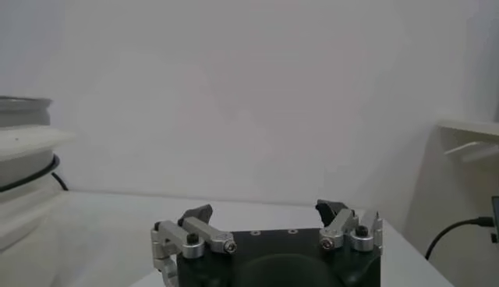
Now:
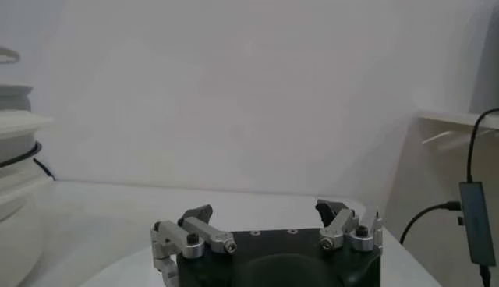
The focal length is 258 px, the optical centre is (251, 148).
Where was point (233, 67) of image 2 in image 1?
[248, 78]
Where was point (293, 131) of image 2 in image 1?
[310, 142]
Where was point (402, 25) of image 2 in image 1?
[422, 33]
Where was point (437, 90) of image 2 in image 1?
[460, 99]
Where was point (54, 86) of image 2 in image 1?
[69, 99]
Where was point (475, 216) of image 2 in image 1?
out of view
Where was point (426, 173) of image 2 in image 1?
[451, 185]
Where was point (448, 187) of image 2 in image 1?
[477, 203]
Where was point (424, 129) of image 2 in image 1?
[446, 139]
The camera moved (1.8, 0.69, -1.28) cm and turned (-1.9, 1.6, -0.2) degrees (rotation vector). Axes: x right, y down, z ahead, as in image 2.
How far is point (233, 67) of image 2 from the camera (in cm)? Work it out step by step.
Match in image 1: (248, 78)
Lens distortion: small
Corrected for the turn = (248, 78) rotated by (1.9, -1.6, 0.2) degrees = (241, 69)
Parallax in x = 241 - 233 = 8 px, too small to triangulate
Estimated depth ~ 54.8 cm
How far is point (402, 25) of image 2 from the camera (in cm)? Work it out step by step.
Match in image 1: (422, 33)
Lens distortion: small
Corrected for the turn = (422, 33) rotated by (1.9, -1.6, 0.2) degrees = (415, 25)
Parallax in x = 415 - 402 = 13 px
Pixels from centre = 415 - 251 = 164 px
Depth = (focal length * move right - pixels from centre * move ahead) / parallax = (258 * 1.8 - 164 * (-1.28)) / 13 = (464.4 - (-209.92)) / 13 = 674.32 / 13 = 51.9 cm
